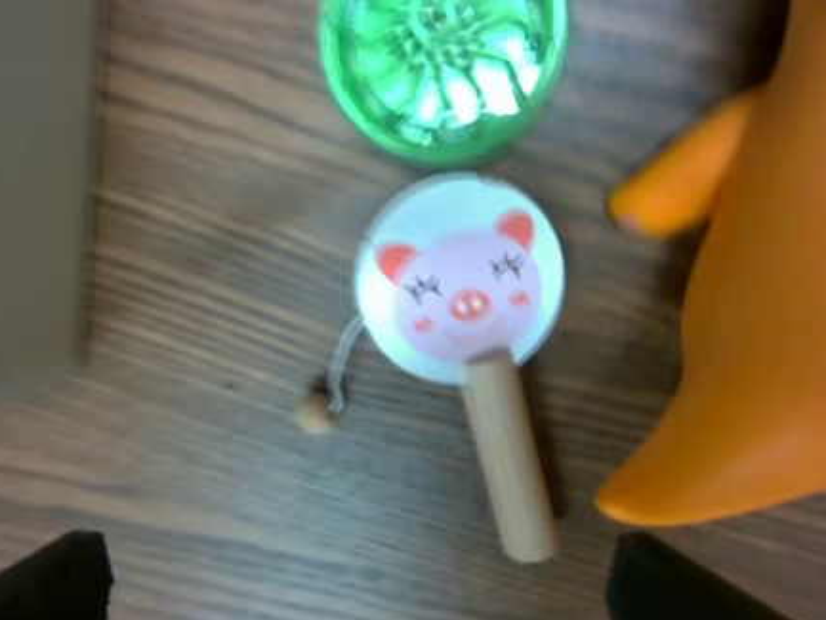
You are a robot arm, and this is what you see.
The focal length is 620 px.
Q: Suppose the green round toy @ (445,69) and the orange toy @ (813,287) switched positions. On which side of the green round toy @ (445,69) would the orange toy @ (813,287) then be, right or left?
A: left
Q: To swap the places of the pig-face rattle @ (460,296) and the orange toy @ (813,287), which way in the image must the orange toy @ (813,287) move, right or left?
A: left
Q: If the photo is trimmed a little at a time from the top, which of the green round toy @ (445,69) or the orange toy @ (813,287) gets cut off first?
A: the green round toy
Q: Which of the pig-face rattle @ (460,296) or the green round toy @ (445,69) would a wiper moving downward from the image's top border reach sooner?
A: the green round toy
